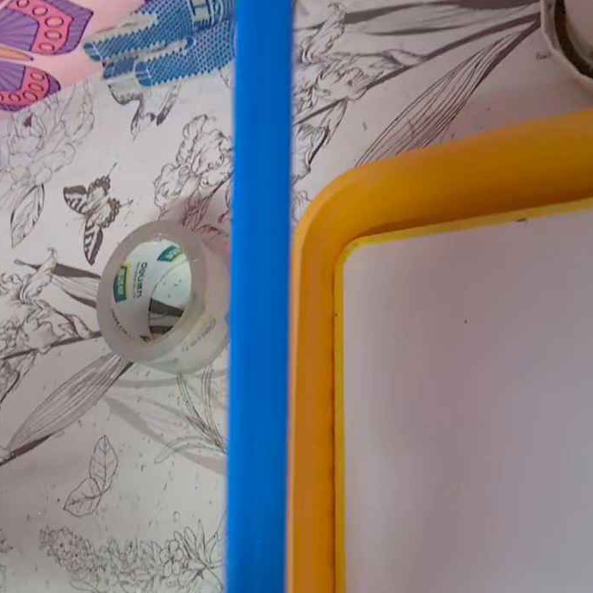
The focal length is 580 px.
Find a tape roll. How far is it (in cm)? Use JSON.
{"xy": [163, 294], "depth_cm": 48.7}
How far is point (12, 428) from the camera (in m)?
0.533
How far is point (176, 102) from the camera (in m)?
0.540
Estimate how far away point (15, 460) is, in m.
0.521
